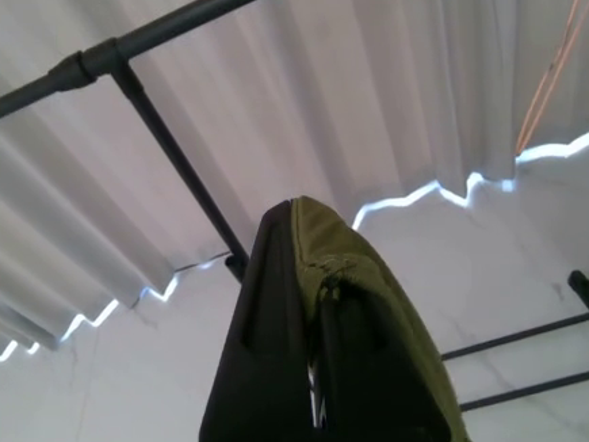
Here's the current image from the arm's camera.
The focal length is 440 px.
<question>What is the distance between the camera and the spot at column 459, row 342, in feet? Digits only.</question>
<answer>4.2</answer>
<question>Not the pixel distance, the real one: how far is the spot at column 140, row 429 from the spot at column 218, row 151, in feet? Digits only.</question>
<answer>3.1</answer>
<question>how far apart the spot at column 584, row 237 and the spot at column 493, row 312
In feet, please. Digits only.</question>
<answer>1.2</answer>
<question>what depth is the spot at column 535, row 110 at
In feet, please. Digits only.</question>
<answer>4.8</answer>
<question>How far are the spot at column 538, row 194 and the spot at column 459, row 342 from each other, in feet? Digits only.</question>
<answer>1.9</answer>
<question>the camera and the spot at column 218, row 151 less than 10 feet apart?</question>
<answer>yes</answer>
